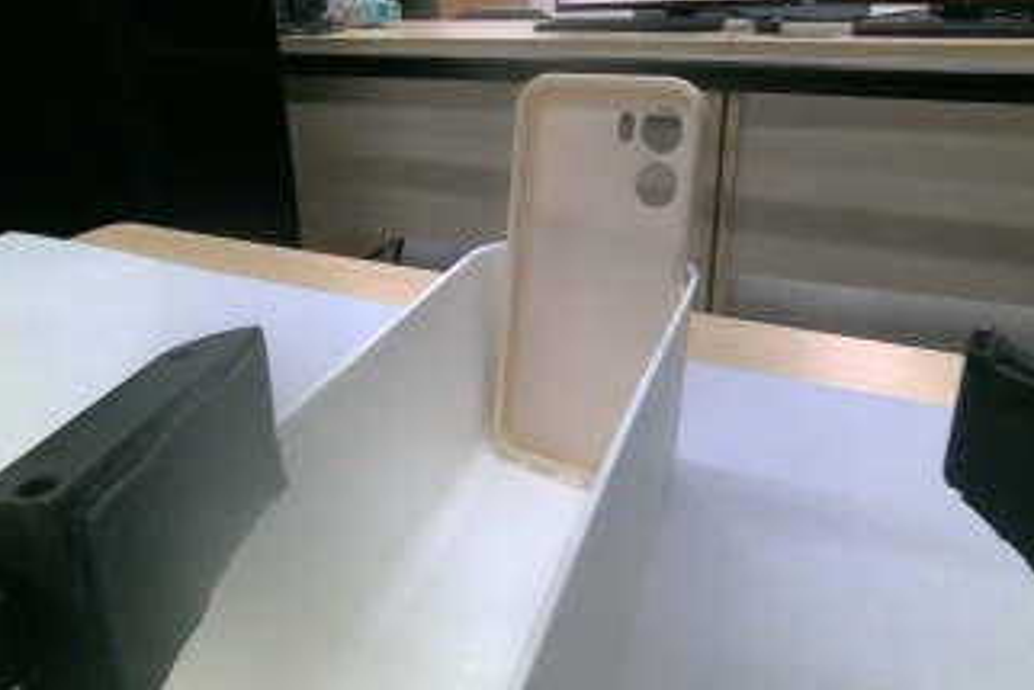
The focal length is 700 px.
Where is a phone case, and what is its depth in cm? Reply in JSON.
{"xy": [608, 126], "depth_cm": 27.7}
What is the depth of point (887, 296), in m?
1.507
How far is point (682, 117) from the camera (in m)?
0.259
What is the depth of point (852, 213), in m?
1.397
